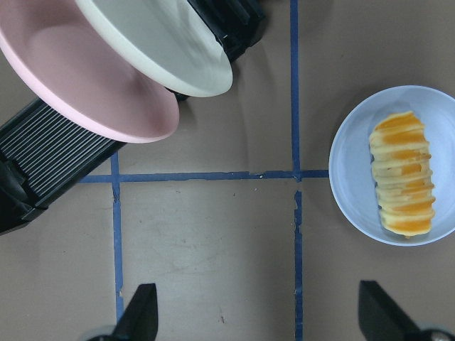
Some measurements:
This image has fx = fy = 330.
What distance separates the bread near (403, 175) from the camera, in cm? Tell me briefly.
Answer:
In this image, the depth of the bread near (403, 175) is roughly 38.8cm.
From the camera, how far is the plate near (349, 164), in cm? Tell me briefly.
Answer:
From the lens, the plate near (349, 164) is about 42.8cm away.
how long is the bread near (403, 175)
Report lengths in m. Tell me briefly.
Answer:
The span of the bread near (403, 175) along its longest direction is 0.153m.
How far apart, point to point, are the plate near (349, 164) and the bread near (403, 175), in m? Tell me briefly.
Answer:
Measured in 3D, the distance from the plate near (349, 164) to the bread near (403, 175) is 0.065m.
